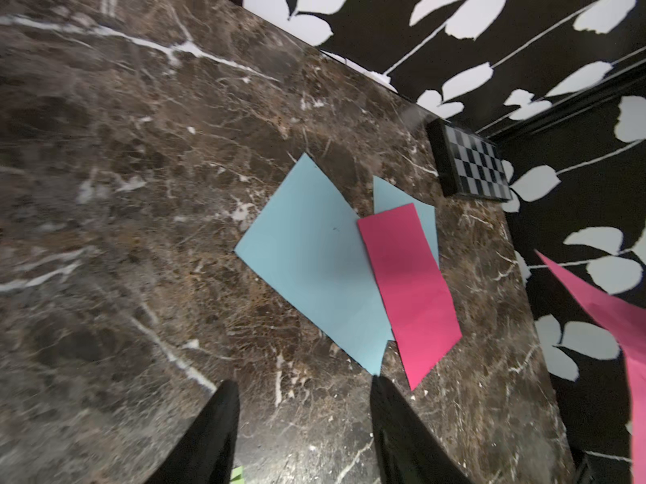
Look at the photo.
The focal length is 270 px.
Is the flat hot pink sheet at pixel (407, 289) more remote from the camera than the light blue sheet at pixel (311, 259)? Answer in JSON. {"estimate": true}
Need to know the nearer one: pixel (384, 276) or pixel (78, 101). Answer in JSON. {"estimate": "pixel (78, 101)"}
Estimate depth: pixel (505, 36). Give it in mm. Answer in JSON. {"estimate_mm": 471}
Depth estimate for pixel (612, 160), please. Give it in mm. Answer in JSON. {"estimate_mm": 650}
